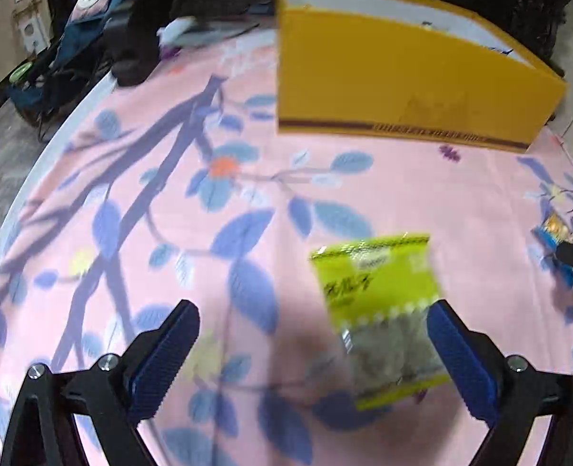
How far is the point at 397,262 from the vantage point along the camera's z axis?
172 mm

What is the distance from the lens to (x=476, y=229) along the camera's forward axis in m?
0.211

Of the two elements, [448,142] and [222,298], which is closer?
[222,298]

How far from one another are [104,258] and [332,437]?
0.191m

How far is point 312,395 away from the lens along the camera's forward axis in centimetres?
14.5

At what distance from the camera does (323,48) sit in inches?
7.39

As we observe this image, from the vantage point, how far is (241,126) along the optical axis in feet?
0.878

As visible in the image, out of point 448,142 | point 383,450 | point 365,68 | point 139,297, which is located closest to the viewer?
point 383,450

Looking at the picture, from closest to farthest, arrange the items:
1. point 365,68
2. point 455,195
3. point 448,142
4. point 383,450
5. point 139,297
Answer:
point 383,450
point 139,297
point 365,68
point 455,195
point 448,142

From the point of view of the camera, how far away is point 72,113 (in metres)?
0.293

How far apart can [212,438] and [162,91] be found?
0.329m

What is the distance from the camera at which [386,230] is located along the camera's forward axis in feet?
0.682

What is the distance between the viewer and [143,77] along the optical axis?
1.051 ft

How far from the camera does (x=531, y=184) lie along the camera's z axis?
0.249 metres

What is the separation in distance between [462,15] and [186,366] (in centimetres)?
56.1

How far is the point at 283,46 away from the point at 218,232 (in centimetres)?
14.6

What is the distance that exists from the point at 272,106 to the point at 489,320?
0.284 meters

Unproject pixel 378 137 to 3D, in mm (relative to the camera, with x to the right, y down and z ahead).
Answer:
(90, -94, 267)

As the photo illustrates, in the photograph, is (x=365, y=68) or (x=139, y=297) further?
(x=365, y=68)

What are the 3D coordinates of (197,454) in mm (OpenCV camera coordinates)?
(-52, 122, 122)

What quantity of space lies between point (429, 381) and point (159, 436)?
0.520 ft

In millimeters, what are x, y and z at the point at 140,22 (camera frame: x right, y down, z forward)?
(-197, -265, 268)
